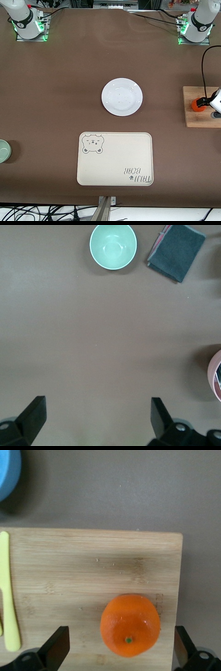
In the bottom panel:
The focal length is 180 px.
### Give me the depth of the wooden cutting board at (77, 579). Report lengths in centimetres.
The depth is 24.4 cm.

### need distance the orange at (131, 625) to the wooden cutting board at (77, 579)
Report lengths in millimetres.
About 99 mm.

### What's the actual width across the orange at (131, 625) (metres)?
Around 0.072 m across.

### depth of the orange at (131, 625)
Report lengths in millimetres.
The orange at (131, 625) sits about 198 mm away.

